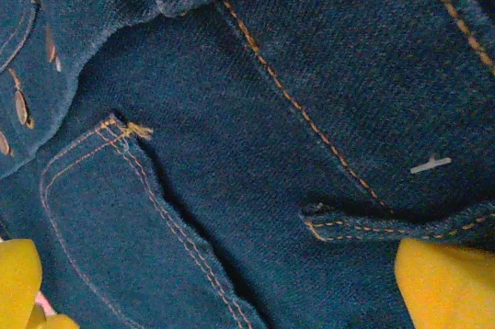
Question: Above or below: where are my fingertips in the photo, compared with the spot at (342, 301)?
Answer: In the photo, the fingertips are above the spot at (342, 301).

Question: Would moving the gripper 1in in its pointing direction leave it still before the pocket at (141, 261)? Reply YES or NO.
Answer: YES.

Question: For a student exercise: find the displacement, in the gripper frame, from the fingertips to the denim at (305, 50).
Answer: 0.8in right, 1.9in up and 0.7in forward.

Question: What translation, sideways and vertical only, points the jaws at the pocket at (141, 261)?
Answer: Slide 1.4in left and 2.4in down.

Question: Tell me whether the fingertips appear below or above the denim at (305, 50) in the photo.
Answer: The fingertips appear below the denim at (305, 50) in the photo.

